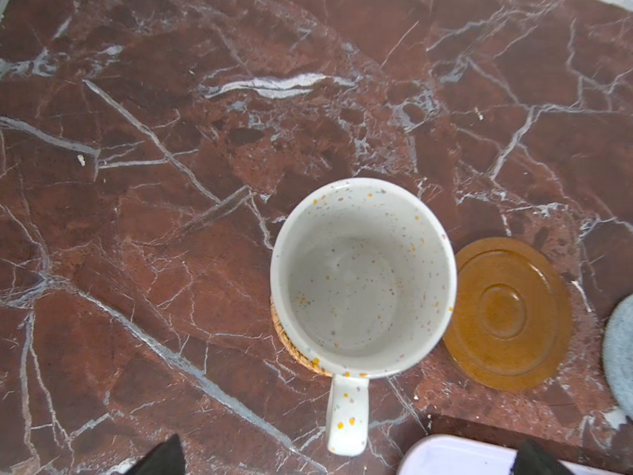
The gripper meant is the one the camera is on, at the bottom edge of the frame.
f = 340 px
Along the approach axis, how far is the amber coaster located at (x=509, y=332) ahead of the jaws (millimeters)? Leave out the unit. 152
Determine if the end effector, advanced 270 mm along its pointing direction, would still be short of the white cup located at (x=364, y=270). no
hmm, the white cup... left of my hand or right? right
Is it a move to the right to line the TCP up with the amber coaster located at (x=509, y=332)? yes
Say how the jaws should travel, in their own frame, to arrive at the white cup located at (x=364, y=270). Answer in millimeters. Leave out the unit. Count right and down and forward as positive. [15, 28, 162]
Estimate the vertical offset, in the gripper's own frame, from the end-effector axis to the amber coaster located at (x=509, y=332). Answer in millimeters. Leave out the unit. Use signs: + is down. 73
